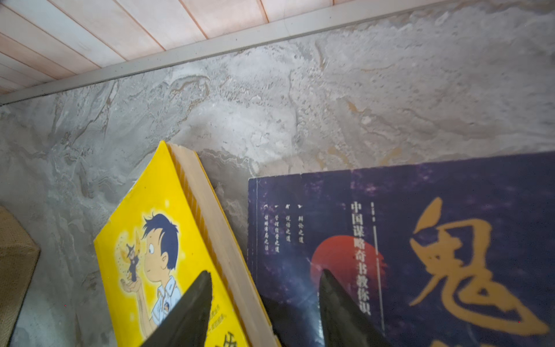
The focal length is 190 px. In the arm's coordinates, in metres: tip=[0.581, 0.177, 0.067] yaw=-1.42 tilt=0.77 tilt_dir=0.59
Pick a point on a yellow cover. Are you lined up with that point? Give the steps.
Yellow cover: at (156, 255)
Where the gripper would land if lowered vertically: (283, 269)
Offset right in the picture ≈ -0.096 m
Offset up in the picture ≈ 0.002 m
Picture right, in the arm's axes = (cos(yaw), sin(yaw)) = (cos(-1.42), sin(-1.42)) = (0.150, -0.989)
Picture up, in the arm's axes = (-sin(yaw), cos(yaw)) = (0.989, 0.150)
Move = offset right * picture right + offset up * picture up = -0.096 * (0.150, -0.989) + 0.002 * (0.989, 0.150) = (-0.012, 0.095) m
Goal = tip + move = (0.581, 0.177) + (-0.012, 0.095) = (0.569, 0.272) m
Length of the move = sqrt((-0.012)^2 + 0.095^2) = 0.096 m
Lined up (within 0.02 m)? 0.096 >= 0.02, so no
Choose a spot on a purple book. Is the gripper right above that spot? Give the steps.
Purple book: at (421, 240)
Where the gripper would land if lowered vertically: (283, 269)
Offset right in the picture ≈ 0.069 m
Offset up in the picture ≈ 0.020 m
Picture right, in the arm's axes = (cos(yaw), sin(yaw)) = (cos(-1.42), sin(-1.42)) = (0.150, -0.989)
Picture up, in the arm's axes = (-sin(yaw), cos(yaw)) = (0.989, 0.150)
Move = offset right * picture right + offset up * picture up = 0.069 * (0.150, -0.989) + 0.020 * (0.989, 0.150) = (0.030, -0.065) m
Goal = tip + move = (0.581, 0.177) + (0.030, -0.065) = (0.611, 0.112) m
Length of the move = sqrt(0.030^2 + (-0.065)^2) = 0.072 m
Lined up (within 0.02 m)? 0.072 >= 0.02, so no
